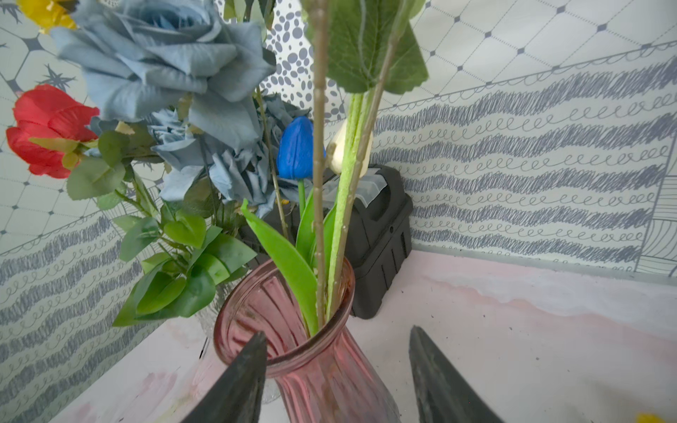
Moving from the long tan-green stem located at x=398, y=16 to the green leaf located at x=95, y=178, does the horizontal pixel coordinate increase?
a. yes
b. no
Answer: b
If the long tan-green stem located at x=398, y=16 were turned to face away from the green leaf located at x=95, y=178, which way would it face in the image, left or right?
a. right
b. left
Answer: a
If you crop this photo a little at a time from the bottom edge, which of the long tan-green stem located at x=398, y=16 or the pink vase located at x=332, y=388 gets cut off first?
a. the long tan-green stem
b. the pink vase
Answer: b
Using a depth slice that isolates whichever of the long tan-green stem located at x=398, y=16 and the blue tulip located at x=294, y=156 is nearer, would the slice contain the blue tulip located at x=294, y=156?
a. no
b. yes
Answer: a
After turning the picture upside down, would the long tan-green stem located at x=398, y=16 end up nearer the top edge than the pink vase located at x=332, y=388?
a. yes
b. no
Answer: b
Suppose you skip the pink vase located at x=332, y=388 except when it is nearer the camera than the long tan-green stem located at x=398, y=16. Do you skip the pink vase located at x=332, y=388?
a. no
b. yes
Answer: b
